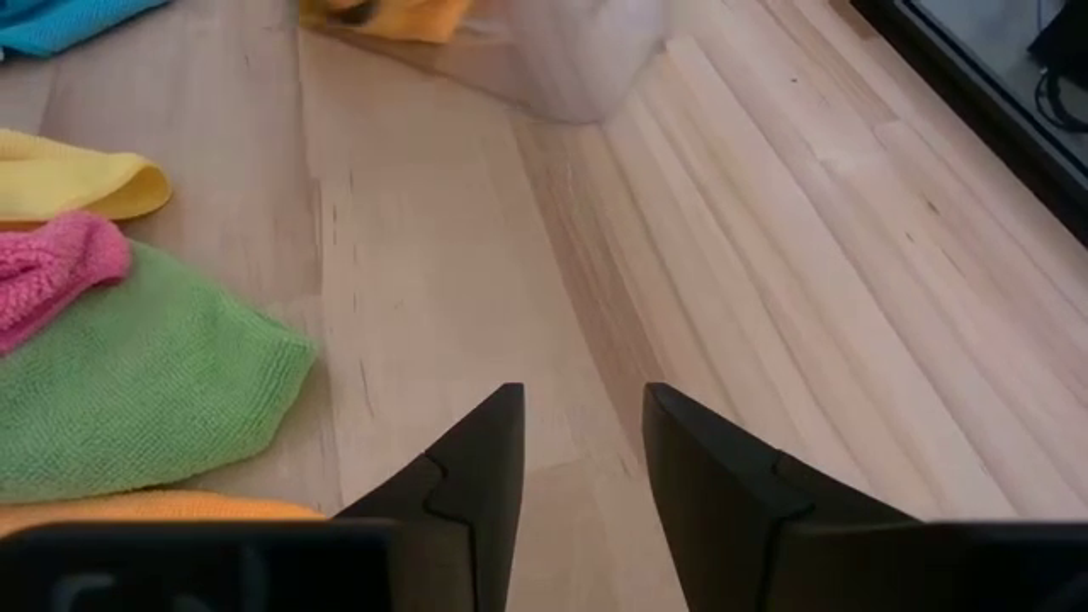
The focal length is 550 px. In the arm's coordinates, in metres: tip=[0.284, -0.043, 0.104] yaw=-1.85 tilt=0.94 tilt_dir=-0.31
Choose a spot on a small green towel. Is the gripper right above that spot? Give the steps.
Small green towel: at (147, 383)
Going straight down, the gripper lands at: (560, 524)
Gap right in the image: about -0.151 m
Gap up in the image: about 0.041 m
Image right, in the arm's axes = (cos(yaw), sin(yaw)) = (cos(-1.85), sin(-1.85)) = (-0.276, -0.961)
Image up, in the arm's axes = (-sin(yaw), cos(yaw)) = (0.961, -0.276)
Move = gap right * image right + gap up * image up = -0.151 * (-0.276, -0.961) + 0.041 * (0.961, -0.276) = (0.081, 0.134) m
Goal = tip + move = (0.284, -0.043) + (0.081, 0.134) = (0.365, 0.091) m
Length of the move = sqrt(0.081^2 + 0.134^2) = 0.157 m
Lined up (within 0.02 m)? 0.157 >= 0.02, so no
